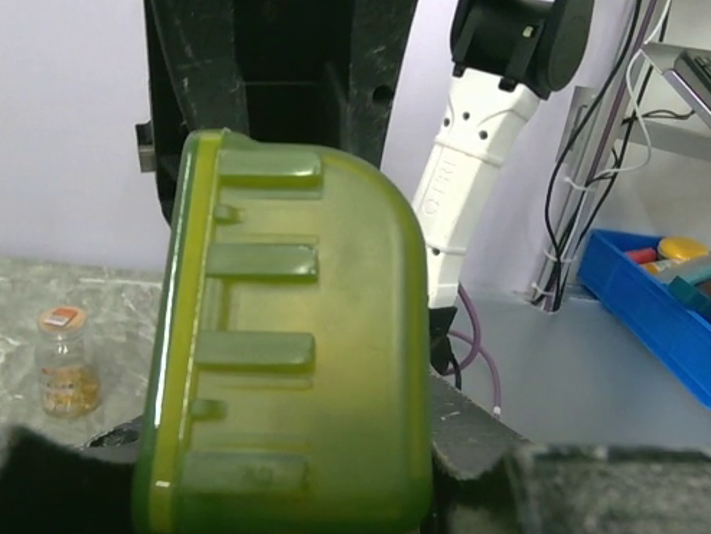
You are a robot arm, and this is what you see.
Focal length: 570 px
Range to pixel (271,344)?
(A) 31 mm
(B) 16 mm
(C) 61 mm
C
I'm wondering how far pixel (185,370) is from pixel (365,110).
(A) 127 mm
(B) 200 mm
A
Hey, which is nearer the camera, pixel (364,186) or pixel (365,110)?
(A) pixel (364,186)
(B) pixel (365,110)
A
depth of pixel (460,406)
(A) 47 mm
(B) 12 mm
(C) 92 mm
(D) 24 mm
C
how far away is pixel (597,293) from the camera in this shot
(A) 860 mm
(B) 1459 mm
A
